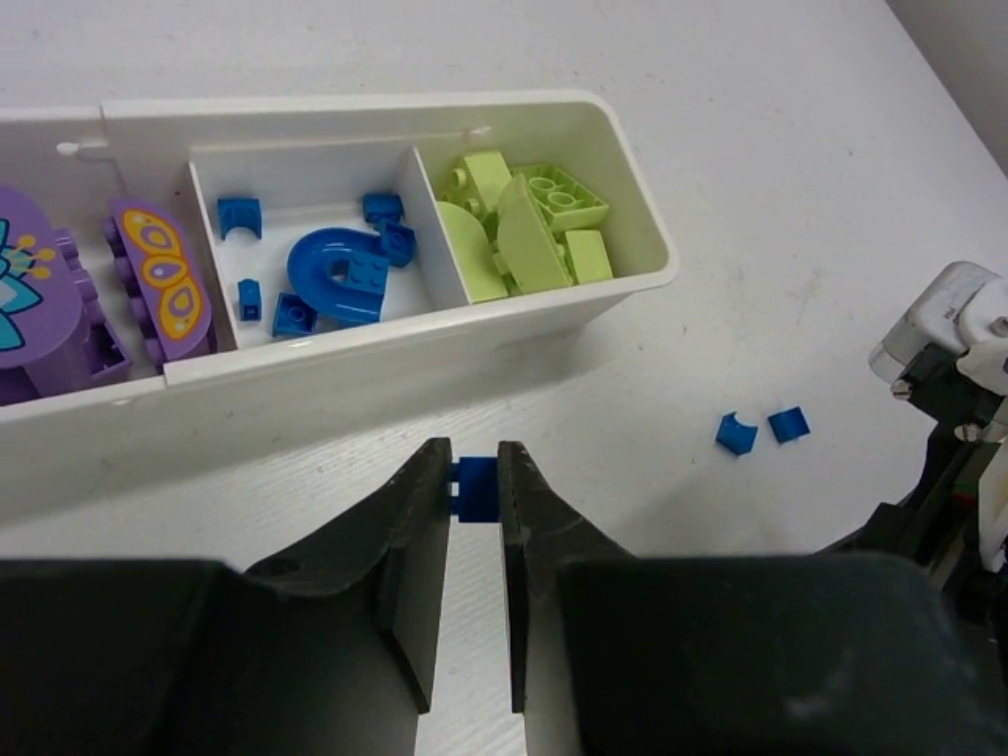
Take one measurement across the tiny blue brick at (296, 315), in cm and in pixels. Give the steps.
True span ~ 1.6 cm
Endpoints: (274, 315), (315, 315)
Apparent span = 315 - 274 = 41 px
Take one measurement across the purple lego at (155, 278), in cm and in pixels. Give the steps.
True span ~ 2.5 cm
Endpoints: (127, 289), (193, 264)
Apparent span = sqrt((193 - 127)**2 + (289 - 264)**2) = 71 px
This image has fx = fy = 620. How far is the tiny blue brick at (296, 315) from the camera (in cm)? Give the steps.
Depth = focal length * true span / apparent span = 620 * 1.6 / 41 = 24.2 cm
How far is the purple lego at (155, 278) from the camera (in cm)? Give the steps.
Depth = focal length * true span / apparent span = 620 * 2.5 / 71 = 21.8 cm
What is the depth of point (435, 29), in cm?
34.0
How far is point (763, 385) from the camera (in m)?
0.340
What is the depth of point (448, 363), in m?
0.276
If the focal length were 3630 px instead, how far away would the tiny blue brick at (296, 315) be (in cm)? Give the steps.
Depth = focal length * true span / apparent span = 3630 * 1.6 / 41 = 141.7 cm
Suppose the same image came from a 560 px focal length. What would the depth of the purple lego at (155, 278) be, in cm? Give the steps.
Depth = focal length * true span / apparent span = 560 * 2.5 / 71 = 19.7 cm
